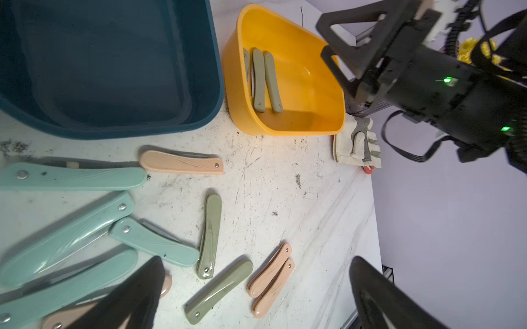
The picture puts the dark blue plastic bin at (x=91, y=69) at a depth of 182 millimetres.
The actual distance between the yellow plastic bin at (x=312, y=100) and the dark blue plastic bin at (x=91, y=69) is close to 367 millimetres.
